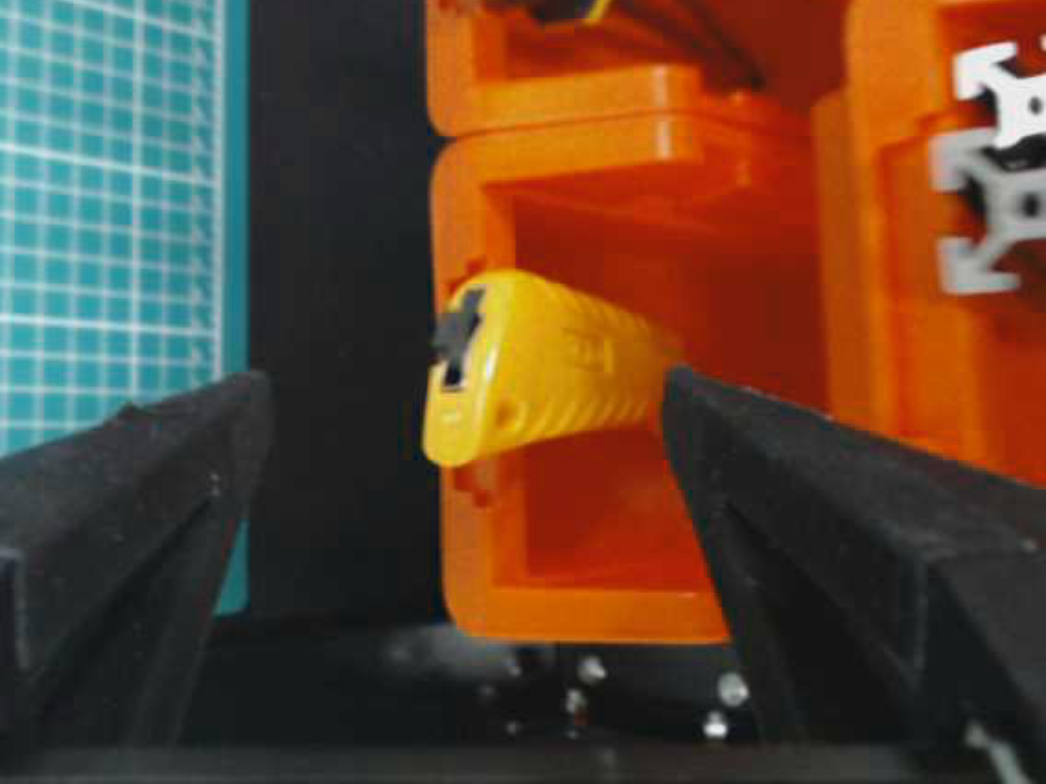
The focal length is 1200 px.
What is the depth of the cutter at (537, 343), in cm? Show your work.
Real size: about 3.7 cm
Edges: (519, 269), (560, 437)
Size in the image = sqrt((560 - 519)^2 + (437 - 269)^2) = 173 px
Depth = focal length * real size / size in the image = 1200 * 3.7 / 173 = 25.7 cm
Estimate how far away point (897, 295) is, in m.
0.185
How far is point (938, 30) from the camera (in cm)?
18.3
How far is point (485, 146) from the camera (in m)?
0.248
